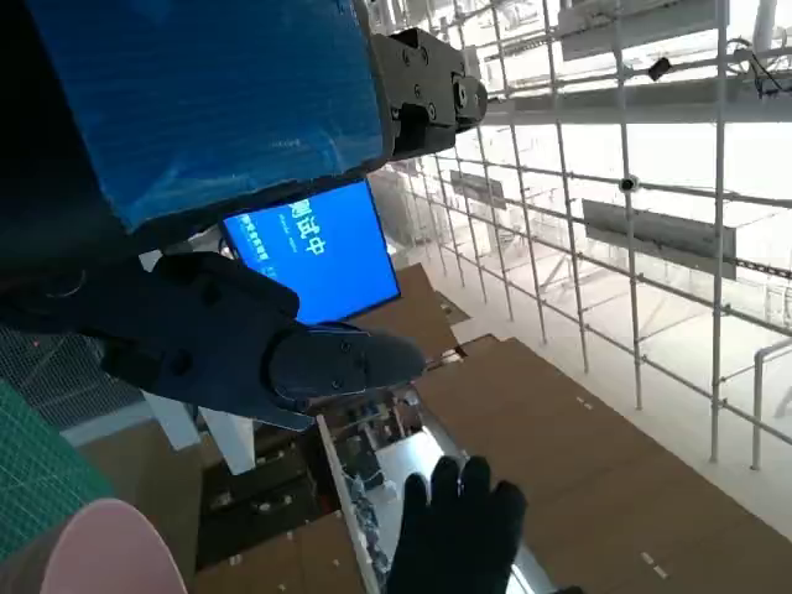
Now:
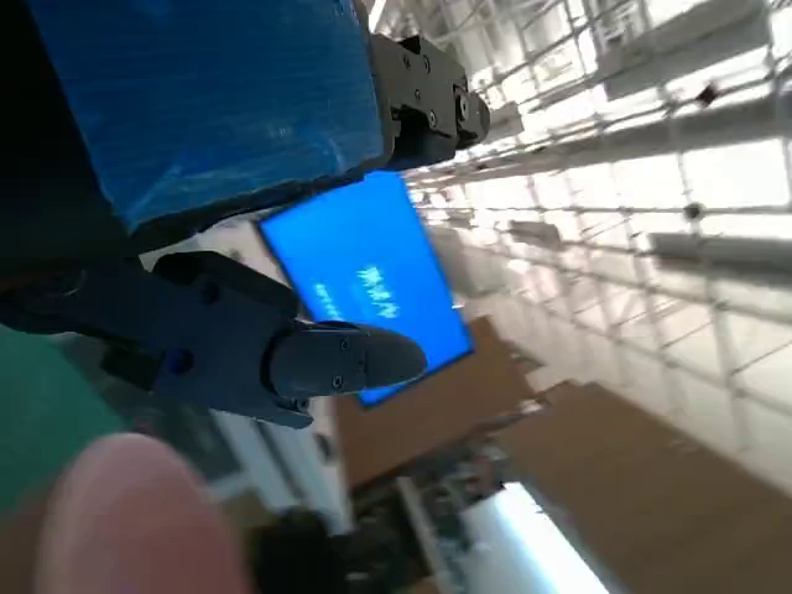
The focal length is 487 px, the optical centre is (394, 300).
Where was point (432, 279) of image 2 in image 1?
[367, 218]
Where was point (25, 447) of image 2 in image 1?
out of view
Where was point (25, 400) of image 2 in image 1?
out of view
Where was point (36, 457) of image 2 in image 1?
out of view
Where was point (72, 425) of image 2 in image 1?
out of view
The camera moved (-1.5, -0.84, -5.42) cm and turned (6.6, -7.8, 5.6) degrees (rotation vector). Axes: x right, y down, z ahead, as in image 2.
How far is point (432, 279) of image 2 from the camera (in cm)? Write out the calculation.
Match in image 1: (367, 218)
Lens distortion: small
With the camera's turn undone = (367, 218) rotated by (-6.6, 7.8, -5.6) degrees = (428, 275)
Disparity in x = 428 - 432 = -4 px, too small to triangulate
Depth ≈ 128.6 cm
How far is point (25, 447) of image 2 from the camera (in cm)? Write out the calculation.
Match in image 1: out of view, so can't triangulate
Depth ≈ 32.7 cm
